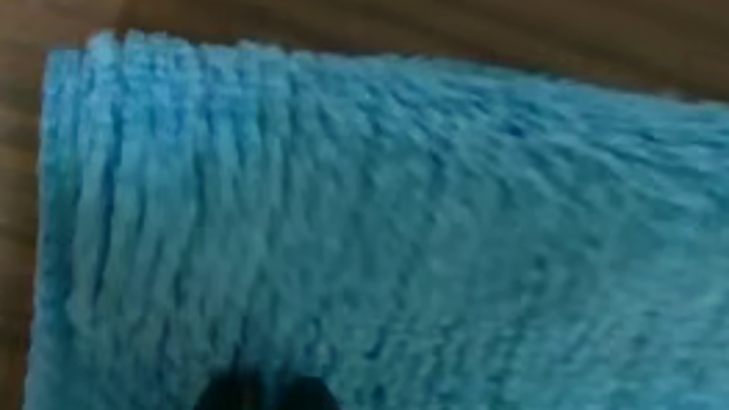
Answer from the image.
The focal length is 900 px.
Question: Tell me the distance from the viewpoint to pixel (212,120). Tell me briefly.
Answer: The depth of pixel (212,120) is 89mm.

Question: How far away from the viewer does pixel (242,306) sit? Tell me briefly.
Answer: The image puts pixel (242,306) at a depth of 92mm.

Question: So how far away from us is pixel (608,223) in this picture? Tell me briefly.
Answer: Along the camera's viewing axis, pixel (608,223) is 99mm out.

